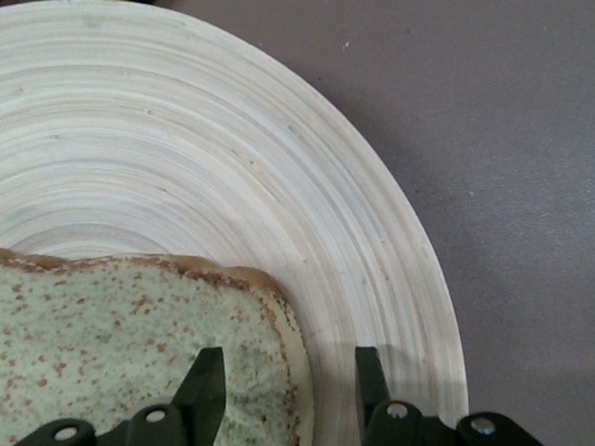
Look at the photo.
Question: How far away does the surface at (389, 108) sit from the point where this was shot?
Answer: 20.1 cm

Question: From the camera, how far is the bread at (108, 355)?
Answer: 17.8 cm

Question: Can you tell how far the plate at (169, 148) is from the camera?
Answer: 18.9 cm

Question: What's the spatial distance between the bread at (108, 355) and the surface at (437, 189)?
Answer: 14.3 cm

Question: What's the additional depth of the surface at (21, 185) compared with the surface at (483, 429)?
Answer: 9.7 cm

Question: If I drew a straight line from the surface at (63, 22) to the plate at (169, 148), how long would it be?
Answer: 6.2 cm

Question: What is the distance between the surface at (304, 412) and the surface at (21, 185), measured point to point?
Answer: 14.7 cm

Question: Does the surface at (373, 17) lie beyond 44 cm of the camera? (yes/no)
Answer: no

